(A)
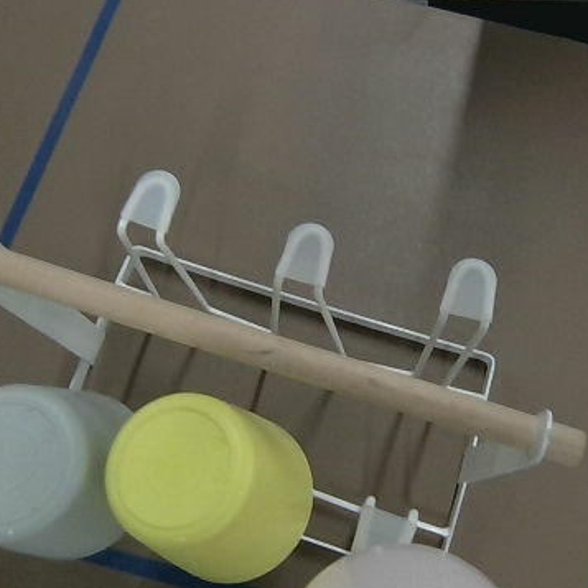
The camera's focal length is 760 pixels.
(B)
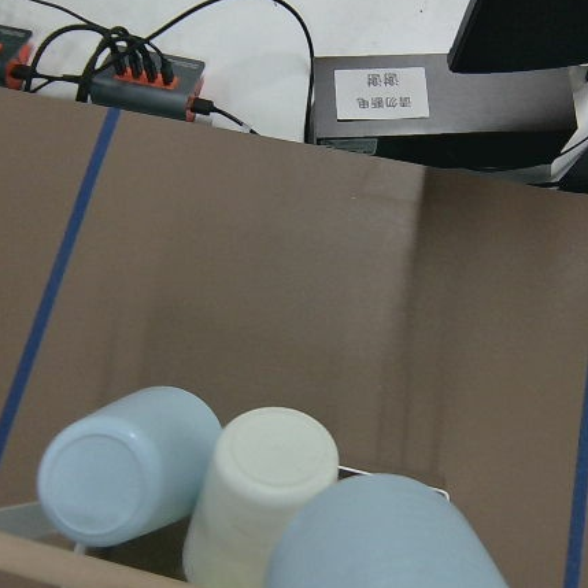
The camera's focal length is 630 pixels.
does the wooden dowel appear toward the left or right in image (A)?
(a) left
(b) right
b
